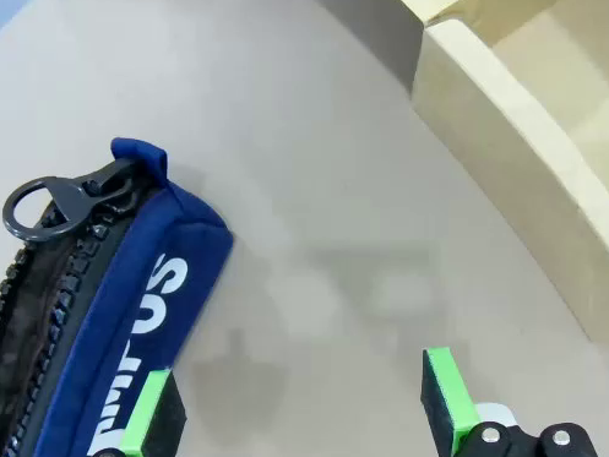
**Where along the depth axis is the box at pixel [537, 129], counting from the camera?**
Approx. 6.5 inches

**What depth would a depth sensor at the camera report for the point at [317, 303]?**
Approx. 9.8 inches

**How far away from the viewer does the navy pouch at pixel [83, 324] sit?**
Approx. 6.3 inches

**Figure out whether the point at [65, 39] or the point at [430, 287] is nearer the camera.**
The point at [430, 287]

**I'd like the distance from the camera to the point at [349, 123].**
Approx. 10.2 inches

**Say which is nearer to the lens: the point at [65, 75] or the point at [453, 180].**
The point at [453, 180]

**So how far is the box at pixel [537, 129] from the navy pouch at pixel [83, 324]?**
Approx. 7.9 inches

